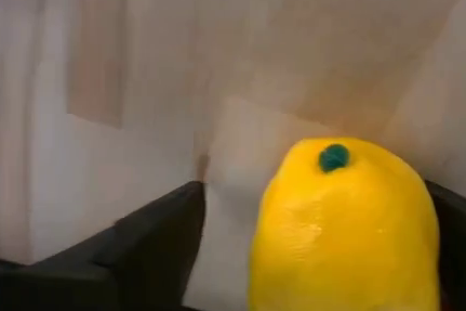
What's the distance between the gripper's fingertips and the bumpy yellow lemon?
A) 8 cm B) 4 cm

B

